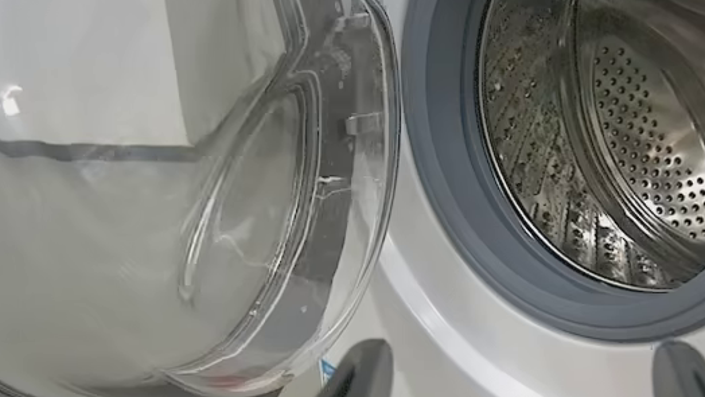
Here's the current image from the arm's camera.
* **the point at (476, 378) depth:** 21.9 inches
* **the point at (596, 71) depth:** 32.5 inches
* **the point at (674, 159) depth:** 29.7 inches
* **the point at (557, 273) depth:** 21.2 inches
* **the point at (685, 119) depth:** 29.0 inches
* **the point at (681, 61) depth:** 28.6 inches
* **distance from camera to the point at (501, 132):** 30.0 inches
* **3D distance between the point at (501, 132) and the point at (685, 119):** 8.6 inches
